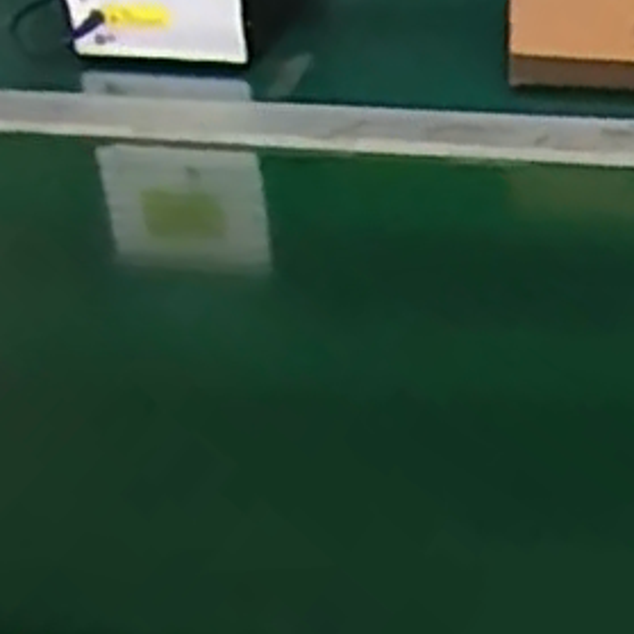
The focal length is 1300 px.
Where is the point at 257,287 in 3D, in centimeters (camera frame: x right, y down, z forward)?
(-4.8, -2.4, 108.8)

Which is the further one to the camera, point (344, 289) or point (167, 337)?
point (167, 337)

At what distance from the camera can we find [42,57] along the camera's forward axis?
917mm

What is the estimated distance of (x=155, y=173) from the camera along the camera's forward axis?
3.105 feet

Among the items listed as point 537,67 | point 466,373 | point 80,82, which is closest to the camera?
point 537,67

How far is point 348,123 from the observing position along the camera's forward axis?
0.81m

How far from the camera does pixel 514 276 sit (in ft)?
3.08

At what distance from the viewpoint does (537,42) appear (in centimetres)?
79.0

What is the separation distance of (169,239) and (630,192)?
34.0cm

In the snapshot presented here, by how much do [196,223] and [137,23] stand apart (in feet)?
0.56

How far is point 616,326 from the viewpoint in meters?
0.97

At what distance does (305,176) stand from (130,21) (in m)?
0.15

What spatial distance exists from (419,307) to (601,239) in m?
0.14

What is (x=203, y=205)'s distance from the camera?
989mm

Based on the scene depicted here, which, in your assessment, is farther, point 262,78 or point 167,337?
point 167,337

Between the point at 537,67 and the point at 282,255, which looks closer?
the point at 537,67

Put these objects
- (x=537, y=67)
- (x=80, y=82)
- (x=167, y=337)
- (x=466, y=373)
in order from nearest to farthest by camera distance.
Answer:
(x=537, y=67), (x=80, y=82), (x=466, y=373), (x=167, y=337)

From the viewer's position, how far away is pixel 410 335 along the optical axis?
0.99 m

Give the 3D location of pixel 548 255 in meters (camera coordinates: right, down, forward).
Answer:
(0.167, -0.044, 0.930)

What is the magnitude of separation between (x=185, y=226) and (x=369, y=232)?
0.15 meters

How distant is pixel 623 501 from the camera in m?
1.03

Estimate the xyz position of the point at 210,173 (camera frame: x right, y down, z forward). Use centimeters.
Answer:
(-7.8, -10.5, 97.4)

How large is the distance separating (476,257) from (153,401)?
461 millimetres
